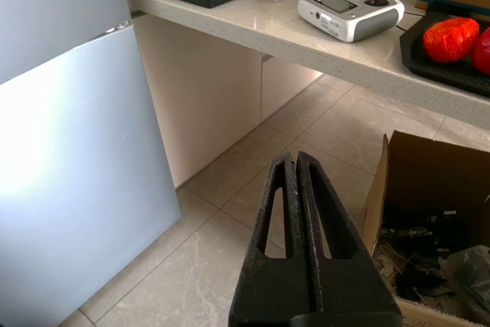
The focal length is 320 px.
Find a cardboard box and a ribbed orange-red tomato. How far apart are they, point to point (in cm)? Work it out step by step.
Cardboard box: at (436, 174), depth ≈ 117.5 cm
Ribbed orange-red tomato: at (451, 35), depth ≈ 50.0 cm
Difference in the image plane ≈ 41.5 cm
Depth difference = 117.5 - 50.0 = 67.5 cm
Distance = sqrt(difference in the image plane^2 + depth difference^2) = sqrt(41.5^2 + 67.5^2) = 79.2 cm
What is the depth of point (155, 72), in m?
1.02
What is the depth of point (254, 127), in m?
1.67
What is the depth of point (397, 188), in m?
1.29
